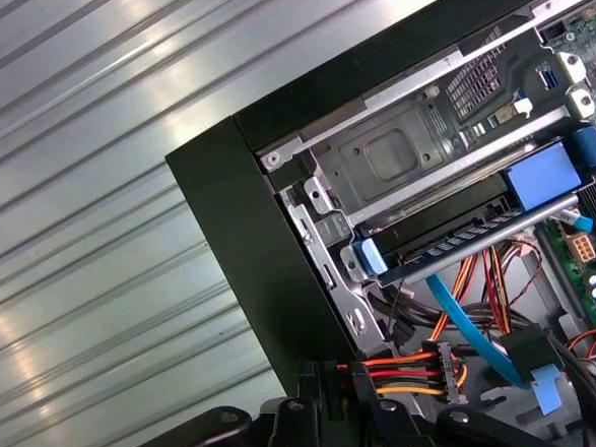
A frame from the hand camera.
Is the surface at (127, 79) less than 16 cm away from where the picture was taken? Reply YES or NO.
NO.
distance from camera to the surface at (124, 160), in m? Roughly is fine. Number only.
0.37
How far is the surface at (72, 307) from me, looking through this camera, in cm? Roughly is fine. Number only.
38
